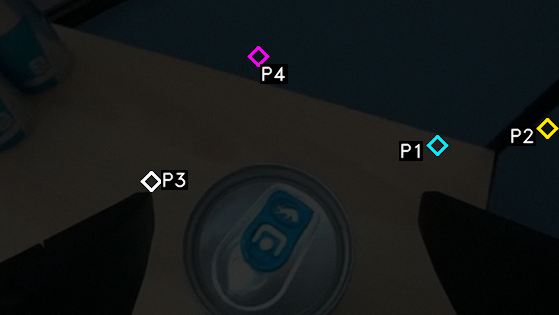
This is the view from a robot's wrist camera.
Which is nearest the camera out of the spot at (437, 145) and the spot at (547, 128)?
spot at (437, 145)

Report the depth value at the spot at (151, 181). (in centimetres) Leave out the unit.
28.6

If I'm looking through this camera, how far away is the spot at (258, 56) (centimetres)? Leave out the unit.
38.6

